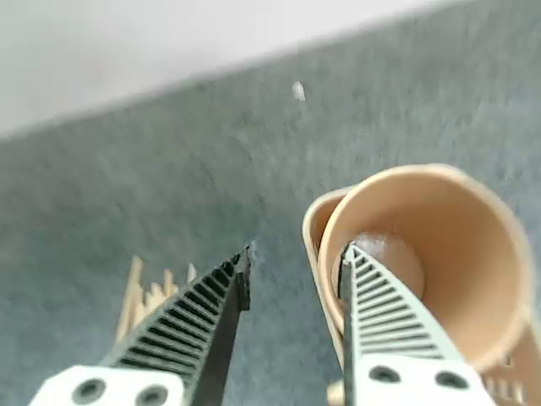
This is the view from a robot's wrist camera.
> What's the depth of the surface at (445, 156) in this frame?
Approximately 32.6 cm.
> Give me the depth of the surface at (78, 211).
Approximately 36.2 cm.
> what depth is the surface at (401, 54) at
Approximately 36.2 cm.
